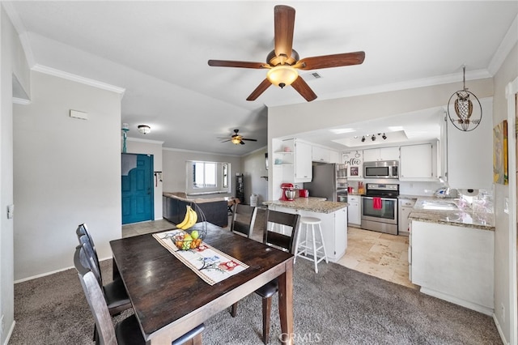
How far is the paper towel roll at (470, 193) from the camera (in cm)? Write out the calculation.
Edge pixels: (459, 192), (478, 192)
Real size ≈ 27.6 cm
Size in the image = 478 - 459 = 19 px
Focal length ≈ 200 px
Depth = focal length · real size / size in the image = 200 · 27.6 / 19 = 290.5 cm
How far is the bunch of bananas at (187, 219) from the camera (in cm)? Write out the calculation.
Edge pixels: (190, 206), (178, 228)
Real size ≈ 25.6 cm
Size in the image = √((190 - 178)² + (228 - 206)²) = 25 px
Depth = focal length · real size / size in the image = 200 · 25.6 / 25 = 204.8 cm
